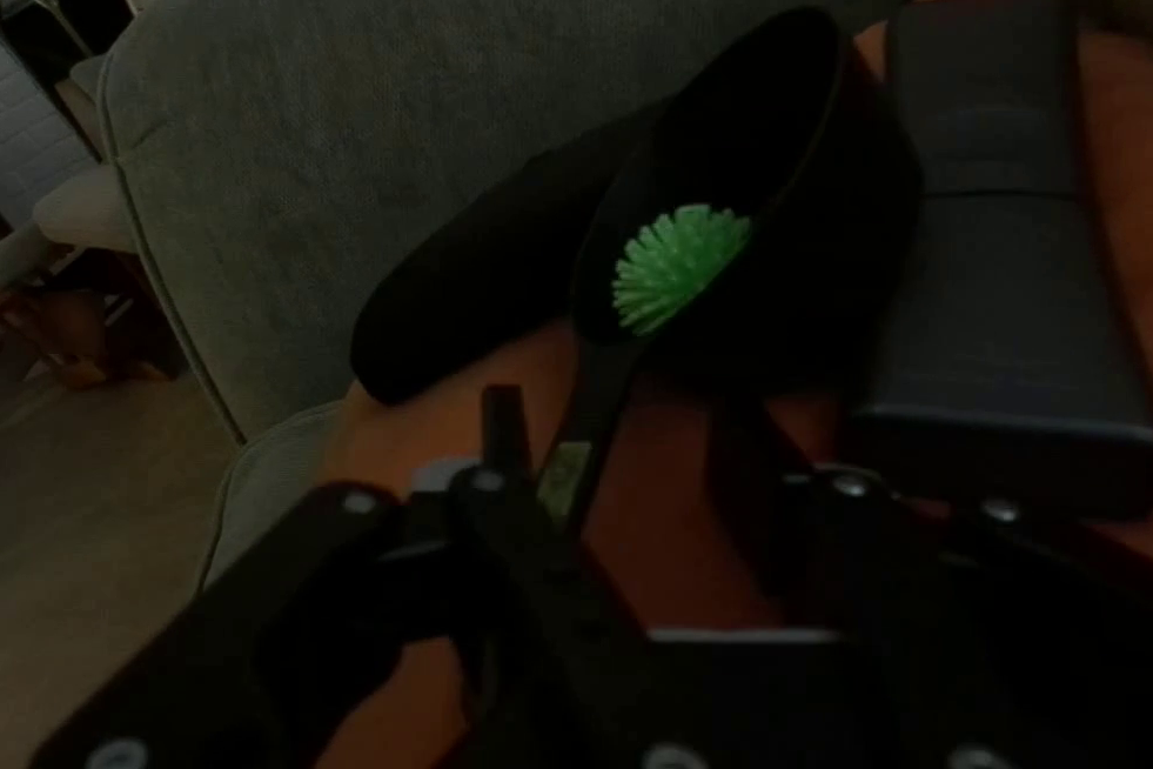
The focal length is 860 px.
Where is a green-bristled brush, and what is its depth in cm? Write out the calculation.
Pixel: (682, 265)
Edges: (618, 313), (722, 209)
Apparent size = sqrt((722 - 618)**2 + (313 - 209)**2) = 147 px
True size ~ 3.4 cm
Depth = focal length * true size / apparent size = 860 * 3.4 / 147 = 19.9 cm
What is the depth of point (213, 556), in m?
0.51
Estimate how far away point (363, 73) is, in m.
0.50
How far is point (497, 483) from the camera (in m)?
0.12
